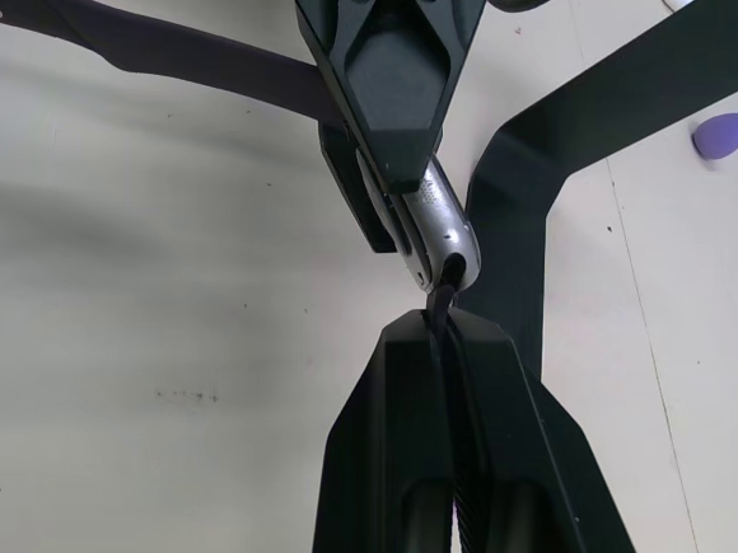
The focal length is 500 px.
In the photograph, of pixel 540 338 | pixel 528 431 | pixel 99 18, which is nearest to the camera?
pixel 528 431

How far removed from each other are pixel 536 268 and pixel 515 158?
62 mm

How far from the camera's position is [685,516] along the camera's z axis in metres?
0.295

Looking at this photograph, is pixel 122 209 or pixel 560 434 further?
pixel 122 209

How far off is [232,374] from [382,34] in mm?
136

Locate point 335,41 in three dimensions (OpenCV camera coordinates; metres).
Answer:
(-0.005, -0.033, 0.071)

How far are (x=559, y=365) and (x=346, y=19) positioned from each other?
244 mm

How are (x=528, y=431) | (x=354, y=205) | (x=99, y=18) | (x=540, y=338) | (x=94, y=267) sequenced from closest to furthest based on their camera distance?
(x=528, y=431)
(x=99, y=18)
(x=354, y=205)
(x=94, y=267)
(x=540, y=338)

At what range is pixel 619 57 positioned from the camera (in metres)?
0.209

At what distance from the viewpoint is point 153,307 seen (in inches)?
6.74

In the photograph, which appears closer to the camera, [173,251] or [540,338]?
[173,251]

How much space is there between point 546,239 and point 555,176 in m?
0.038

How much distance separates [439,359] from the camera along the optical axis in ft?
0.242

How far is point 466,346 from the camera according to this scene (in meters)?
0.076

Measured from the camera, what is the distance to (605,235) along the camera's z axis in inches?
12.81

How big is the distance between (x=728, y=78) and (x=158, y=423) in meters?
0.257

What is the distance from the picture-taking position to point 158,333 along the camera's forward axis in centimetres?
17.0

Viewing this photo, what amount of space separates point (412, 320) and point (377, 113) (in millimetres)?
35

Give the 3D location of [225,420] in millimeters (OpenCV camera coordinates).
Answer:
(-49, 49, 174)

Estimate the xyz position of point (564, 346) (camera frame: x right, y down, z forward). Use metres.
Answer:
(0.109, 0.039, 0.278)

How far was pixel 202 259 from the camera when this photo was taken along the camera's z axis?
183mm

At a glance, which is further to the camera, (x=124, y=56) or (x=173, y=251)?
(x=173, y=251)

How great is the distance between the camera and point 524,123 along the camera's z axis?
0.846ft
